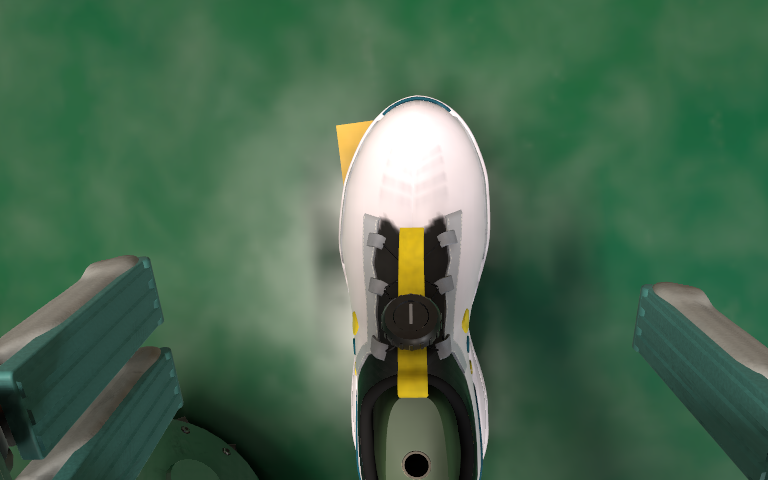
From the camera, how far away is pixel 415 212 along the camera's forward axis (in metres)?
0.237

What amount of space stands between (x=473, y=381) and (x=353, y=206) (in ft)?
0.369

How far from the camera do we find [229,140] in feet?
1.008

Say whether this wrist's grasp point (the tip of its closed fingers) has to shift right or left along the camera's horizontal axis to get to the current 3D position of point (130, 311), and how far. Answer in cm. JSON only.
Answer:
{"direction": "left", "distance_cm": 6.1}

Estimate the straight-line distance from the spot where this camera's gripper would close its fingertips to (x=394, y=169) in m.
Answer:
0.128

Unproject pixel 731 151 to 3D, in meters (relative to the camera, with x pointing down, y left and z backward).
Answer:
(-0.050, -0.196, -0.286)

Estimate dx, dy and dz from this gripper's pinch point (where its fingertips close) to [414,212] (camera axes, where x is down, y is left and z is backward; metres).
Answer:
(-0.035, -0.010, -0.106)

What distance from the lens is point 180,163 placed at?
0.310 meters

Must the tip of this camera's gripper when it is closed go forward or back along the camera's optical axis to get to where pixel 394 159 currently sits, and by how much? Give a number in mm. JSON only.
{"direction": "forward", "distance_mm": 116}

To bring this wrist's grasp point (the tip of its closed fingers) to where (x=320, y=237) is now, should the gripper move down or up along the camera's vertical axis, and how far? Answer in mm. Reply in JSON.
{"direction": "up", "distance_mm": 23}

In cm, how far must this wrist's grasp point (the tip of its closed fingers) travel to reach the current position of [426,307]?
6.7

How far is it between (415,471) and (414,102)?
173mm

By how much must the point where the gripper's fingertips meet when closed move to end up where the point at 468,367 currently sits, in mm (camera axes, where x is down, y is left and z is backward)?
(39, -36, -108)

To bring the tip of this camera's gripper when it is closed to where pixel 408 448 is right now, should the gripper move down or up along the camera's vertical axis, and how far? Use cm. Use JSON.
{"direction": "down", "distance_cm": 6.1}

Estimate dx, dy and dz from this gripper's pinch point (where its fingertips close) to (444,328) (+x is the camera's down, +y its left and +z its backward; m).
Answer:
(0.014, -0.021, -0.074)

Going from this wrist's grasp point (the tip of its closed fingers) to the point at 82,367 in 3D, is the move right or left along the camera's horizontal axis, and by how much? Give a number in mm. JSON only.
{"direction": "left", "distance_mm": 61}

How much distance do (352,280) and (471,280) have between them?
57 millimetres

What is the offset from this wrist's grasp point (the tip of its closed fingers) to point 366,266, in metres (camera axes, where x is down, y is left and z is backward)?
(-0.010, 0.012, -0.099)

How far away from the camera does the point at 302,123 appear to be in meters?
0.303

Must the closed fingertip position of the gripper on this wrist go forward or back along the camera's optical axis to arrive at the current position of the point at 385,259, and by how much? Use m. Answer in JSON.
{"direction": "forward", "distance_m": 0.096}
